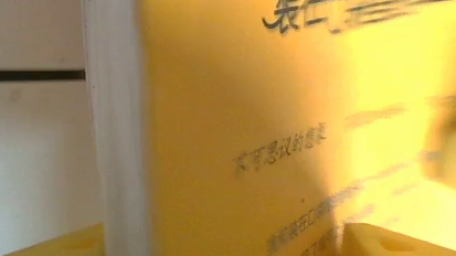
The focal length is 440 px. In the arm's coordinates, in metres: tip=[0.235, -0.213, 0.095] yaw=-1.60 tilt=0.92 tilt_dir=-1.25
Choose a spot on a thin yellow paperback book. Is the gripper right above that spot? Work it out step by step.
Thin yellow paperback book: pixel (322, 104)
Where the gripper would land: (238, 243)
Error right in the image ≈ 0.011 m
Error up in the image ≈ 0.030 m
Image right, in the arm's axes = (cos(yaw), sin(yaw)) = (cos(-1.60), sin(-1.60)) = (-0.029, -1.000)
Image up, in the arm's axes = (-sin(yaw), cos(yaw)) = (1.000, -0.029)
Move = error right × image right + error up × image up = 0.011 × (-0.029, -1.000) + 0.030 × (1.000, -0.029) = (0.030, -0.012) m
Goal = tip + move = (0.235, -0.213) + (0.030, -0.012) = (0.265, -0.225) m
Distance to move = √(0.030² + (-0.012)²) = 0.032 m
Lined up (within 0.02 m)? 0.032 ≥ 0.02, so no
